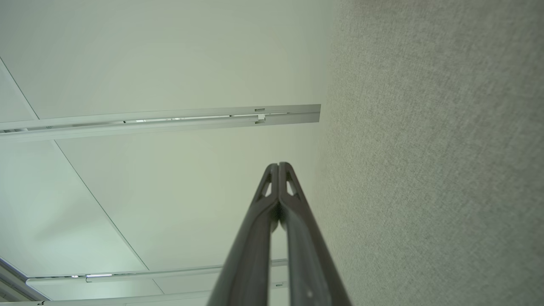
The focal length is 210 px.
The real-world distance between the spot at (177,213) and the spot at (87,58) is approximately 69.5 cm.
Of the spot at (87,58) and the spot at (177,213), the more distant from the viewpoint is the spot at (177,213).
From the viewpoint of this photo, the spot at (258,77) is 67.7 cm away.
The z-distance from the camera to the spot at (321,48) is 63.3 cm.
